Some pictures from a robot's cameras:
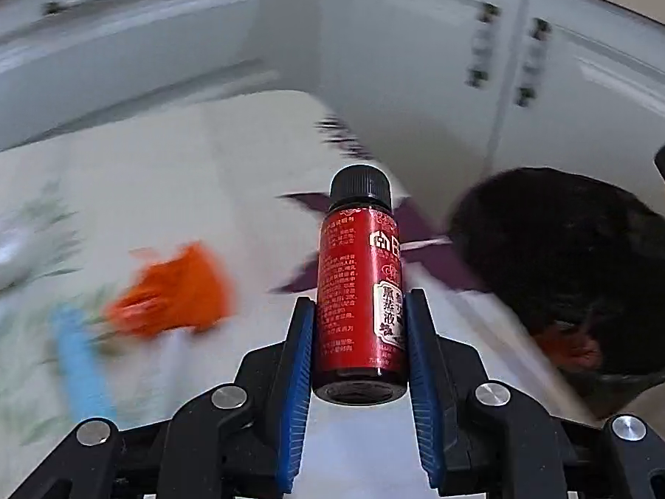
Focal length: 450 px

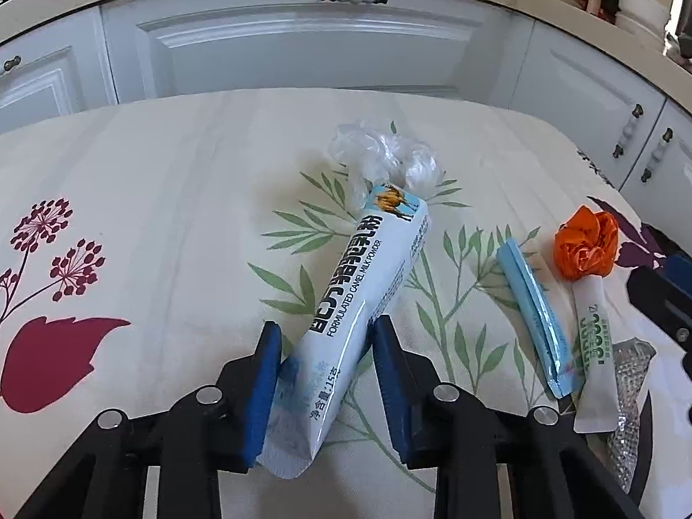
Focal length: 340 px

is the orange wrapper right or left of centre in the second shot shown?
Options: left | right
right
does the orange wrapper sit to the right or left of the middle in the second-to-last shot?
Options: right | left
left
